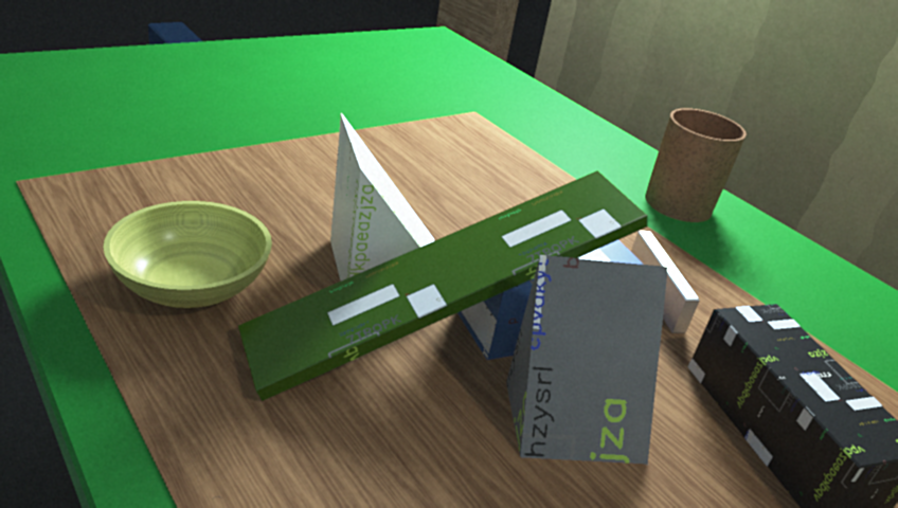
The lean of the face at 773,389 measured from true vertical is 0°.
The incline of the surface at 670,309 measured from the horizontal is 90°.
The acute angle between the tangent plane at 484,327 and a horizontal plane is 90°.
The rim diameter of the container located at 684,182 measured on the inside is 0.053m.
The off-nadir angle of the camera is 57°.
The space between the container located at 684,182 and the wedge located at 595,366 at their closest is 0.215m.
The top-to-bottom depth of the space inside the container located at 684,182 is 0.065m.
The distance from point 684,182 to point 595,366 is 0.253m.
